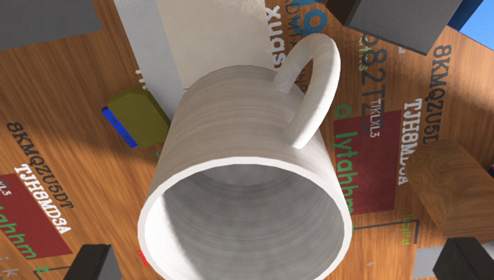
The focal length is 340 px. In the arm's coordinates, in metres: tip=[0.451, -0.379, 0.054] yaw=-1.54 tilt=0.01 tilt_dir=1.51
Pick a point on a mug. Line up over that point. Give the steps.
Mug: pixel (249, 199)
Where the gripper would land: (261, 93)
Gap right in the image ≈ -0.006 m
Gap up in the image ≈ -0.070 m
Image right, in the arm's axes = (cos(yaw), sin(yaw)) = (cos(-1.54), sin(-1.54)) = (0.031, -1.000)
Image up, in the arm's axes = (-sin(yaw), cos(yaw)) = (1.000, 0.031)
Move = gap right × image right + gap up × image up = -0.006 × (0.031, -1.000) + (-0.070) × (1.000, 0.031) = (-0.070, 0.004) m
Goal = tip + move = (0.451, -0.379) + (-0.070, 0.004) = (0.381, -0.375) m
Distance to move = √((-0.070)² + 0.004²) = 0.070 m
Lined up already (within 0.02 m)? 0.070 ≥ 0.02, so no
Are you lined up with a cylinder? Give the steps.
Cylinder: pixel (453, 189)
Where the gripper would land: (261, 93)
Gap right in the image ≈ 0.106 m
Gap up in the image ≈ -0.041 m
Image right, in the arm's axes = (cos(yaw), sin(yaw)) = (cos(-1.54), sin(-1.54)) = (0.031, -1.000)
Image up, in the arm's axes = (-sin(yaw), cos(yaw)) = (1.000, 0.031)
Move = gap right × image right + gap up × image up = 0.106 × (0.031, -1.000) + (-0.041) × (1.000, 0.031) = (-0.038, -0.107) m
Goal = tip + move = (0.451, -0.379) + (-0.038, -0.107) = (0.413, -0.486) m
Distance to move = √((-0.038)² + (-0.107)²) = 0.114 m
Lined up (within 0.02 m)? 0.114 ≥ 0.02, so no
